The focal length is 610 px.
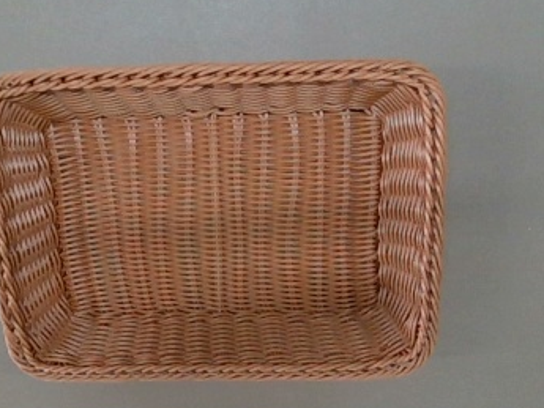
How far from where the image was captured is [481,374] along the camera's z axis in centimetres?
55.6

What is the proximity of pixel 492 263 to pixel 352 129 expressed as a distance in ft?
0.56

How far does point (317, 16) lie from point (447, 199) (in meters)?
0.18

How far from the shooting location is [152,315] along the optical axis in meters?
0.53

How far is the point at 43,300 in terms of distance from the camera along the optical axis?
0.50 metres

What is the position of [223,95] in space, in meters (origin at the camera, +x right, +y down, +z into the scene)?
(-0.038, -0.081, 0.464)

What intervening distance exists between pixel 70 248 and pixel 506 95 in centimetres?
38.4

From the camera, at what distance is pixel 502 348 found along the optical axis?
552 millimetres

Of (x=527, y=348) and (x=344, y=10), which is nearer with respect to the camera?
(x=344, y=10)

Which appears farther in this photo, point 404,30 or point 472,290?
point 472,290

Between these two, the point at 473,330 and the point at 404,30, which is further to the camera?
the point at 473,330

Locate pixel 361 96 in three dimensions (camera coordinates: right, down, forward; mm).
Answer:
(68, -81, 478)

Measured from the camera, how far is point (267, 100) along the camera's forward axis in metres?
0.48

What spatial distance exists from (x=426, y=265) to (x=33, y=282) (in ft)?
1.03

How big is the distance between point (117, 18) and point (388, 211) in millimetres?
269

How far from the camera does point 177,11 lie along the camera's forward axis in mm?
490

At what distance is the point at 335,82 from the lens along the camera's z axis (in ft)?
1.48

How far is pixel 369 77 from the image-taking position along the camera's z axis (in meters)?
0.44

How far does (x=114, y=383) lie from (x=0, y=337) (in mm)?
111

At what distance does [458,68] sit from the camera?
50.7 cm

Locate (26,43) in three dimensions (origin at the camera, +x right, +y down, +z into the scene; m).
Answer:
(-0.200, -0.130, 0.488)
